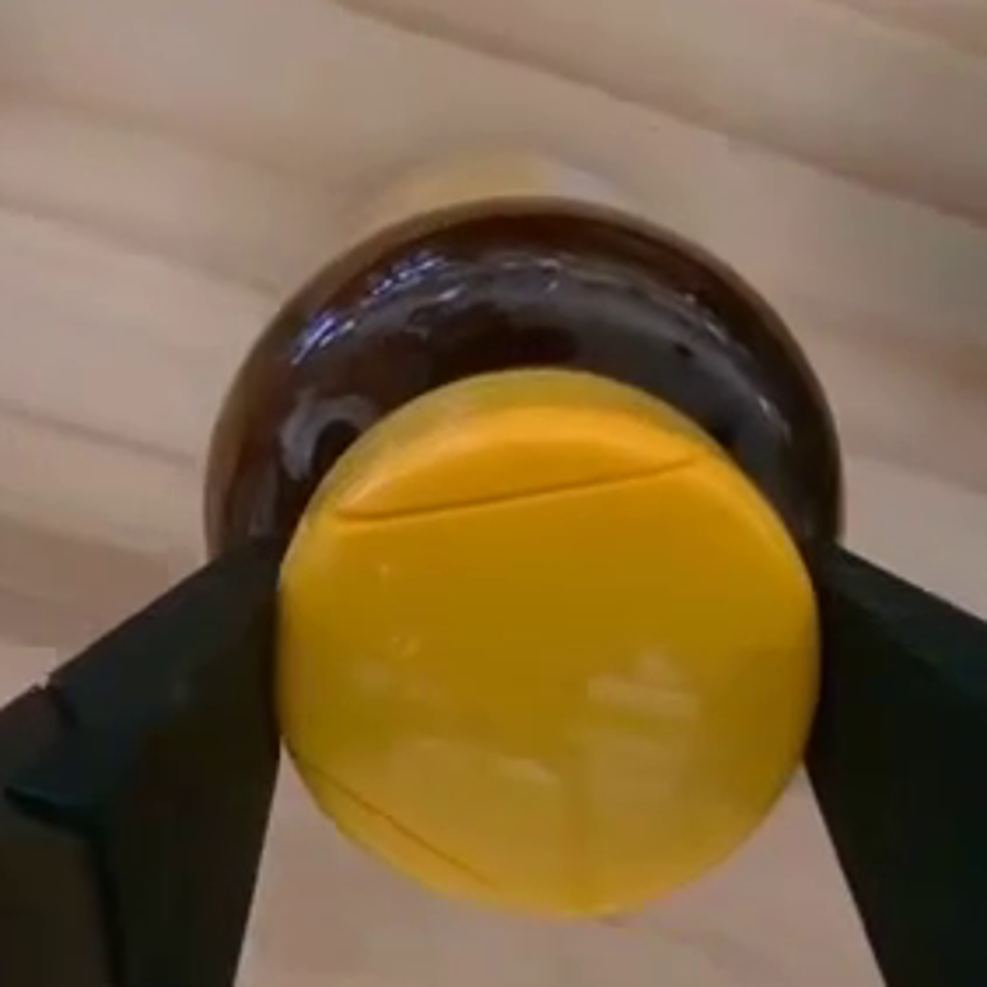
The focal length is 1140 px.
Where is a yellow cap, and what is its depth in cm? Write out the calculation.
Pixel: (554, 638)
Edges: (549, 372), (549, 915)
Size in the image = 915 - 372 = 543 px
Physical size ~ 4.7 cm
Depth = focal length * physical size / size in the image = 1140 * 4.7 / 543 = 9.9 cm
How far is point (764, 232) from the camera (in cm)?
22.4
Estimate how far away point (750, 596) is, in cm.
9.0
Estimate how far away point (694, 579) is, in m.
0.09
